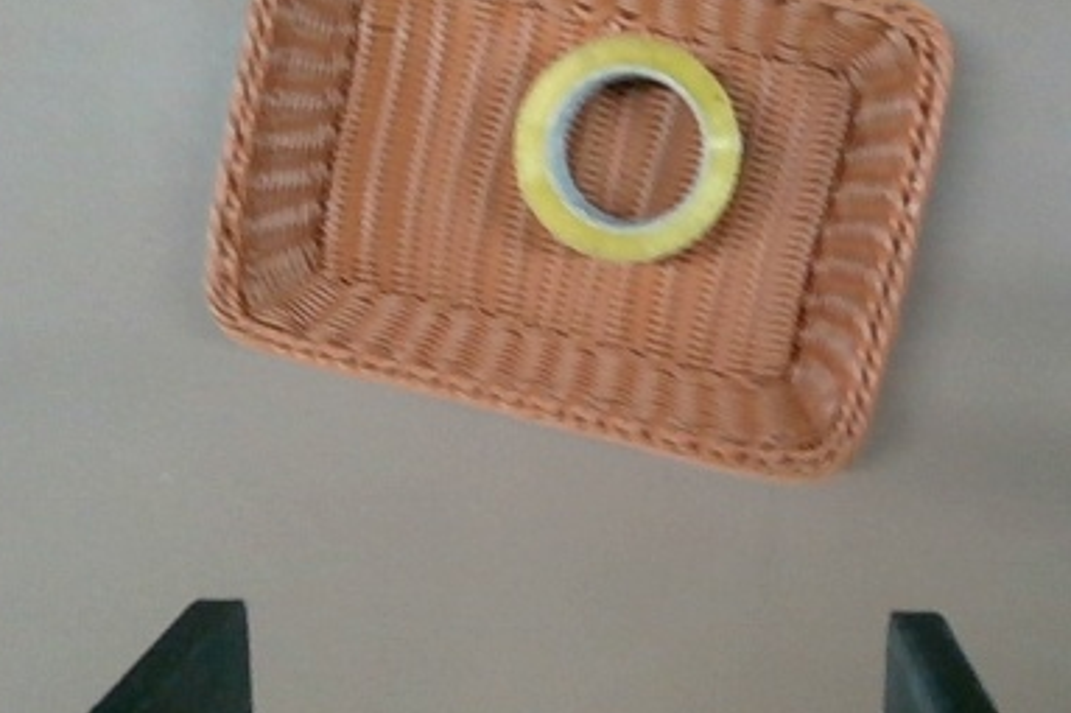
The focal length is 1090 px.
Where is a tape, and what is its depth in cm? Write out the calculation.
Location: (613, 60)
Opposite edges: (627, 34), (627, 261)
Apparent span = 261 - 34 = 227 px
Actual span ≈ 11.6 cm
Distance = focal length · actual span / apparent span = 1090 · 11.6 / 227 = 55.7 cm
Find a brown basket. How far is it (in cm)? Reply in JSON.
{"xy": [384, 250], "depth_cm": 60.7}
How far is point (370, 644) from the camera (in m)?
0.628
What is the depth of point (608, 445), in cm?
61.0
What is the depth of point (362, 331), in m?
0.580
